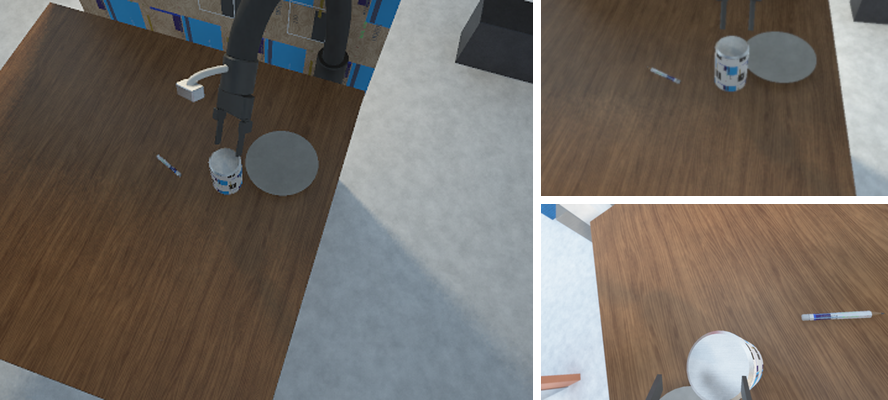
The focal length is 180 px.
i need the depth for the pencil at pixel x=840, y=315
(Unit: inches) 9.9 inches
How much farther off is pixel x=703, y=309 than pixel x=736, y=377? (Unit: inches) 6.2 inches
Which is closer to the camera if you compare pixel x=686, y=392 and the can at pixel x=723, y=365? the can at pixel x=723, y=365
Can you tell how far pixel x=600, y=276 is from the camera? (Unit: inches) 18.1 inches
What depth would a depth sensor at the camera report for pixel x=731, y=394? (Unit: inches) 6.8 inches
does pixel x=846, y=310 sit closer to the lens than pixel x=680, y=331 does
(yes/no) yes
